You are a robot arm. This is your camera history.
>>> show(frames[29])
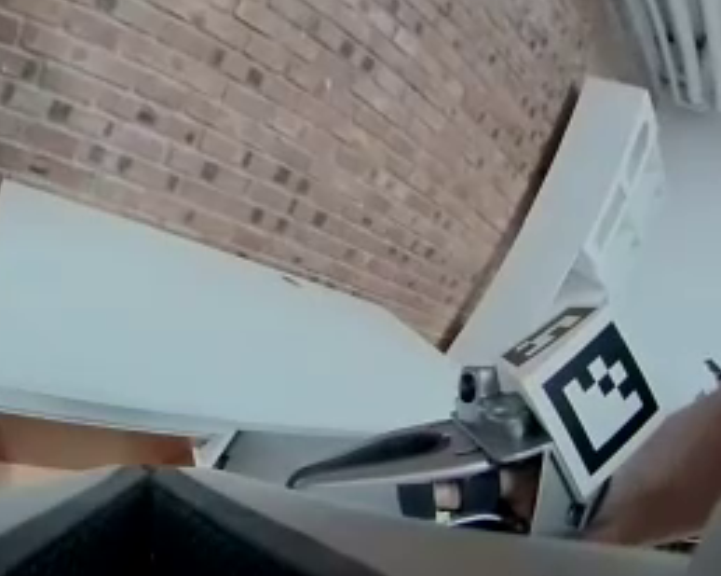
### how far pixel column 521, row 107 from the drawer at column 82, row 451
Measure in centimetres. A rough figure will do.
178 cm

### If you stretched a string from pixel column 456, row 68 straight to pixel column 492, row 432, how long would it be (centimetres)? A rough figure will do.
133 cm

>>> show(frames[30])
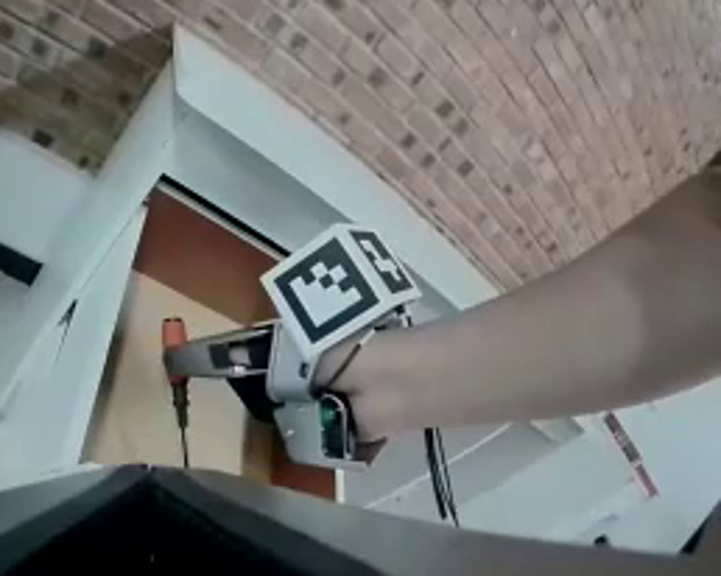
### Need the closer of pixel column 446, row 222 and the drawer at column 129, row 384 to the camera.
The drawer at column 129, row 384

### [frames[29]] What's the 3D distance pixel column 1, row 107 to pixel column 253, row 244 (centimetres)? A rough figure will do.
70 cm

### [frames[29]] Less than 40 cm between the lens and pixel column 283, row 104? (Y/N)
N

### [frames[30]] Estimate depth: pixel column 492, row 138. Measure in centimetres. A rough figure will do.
119 cm

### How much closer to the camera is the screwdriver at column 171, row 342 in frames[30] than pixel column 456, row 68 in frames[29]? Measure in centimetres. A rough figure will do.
98 cm

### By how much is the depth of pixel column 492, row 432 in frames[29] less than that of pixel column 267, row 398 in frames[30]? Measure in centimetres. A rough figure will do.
9 cm

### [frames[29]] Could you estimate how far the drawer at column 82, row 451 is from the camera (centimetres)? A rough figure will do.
44 cm

